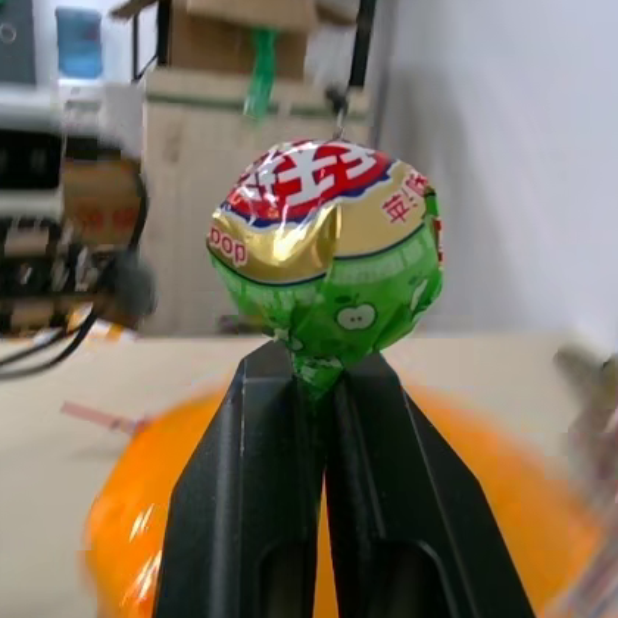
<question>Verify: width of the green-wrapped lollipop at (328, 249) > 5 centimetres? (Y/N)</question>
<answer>N.</answer>
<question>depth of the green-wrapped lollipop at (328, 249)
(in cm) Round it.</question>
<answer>I'd say 7 centimetres.</answer>
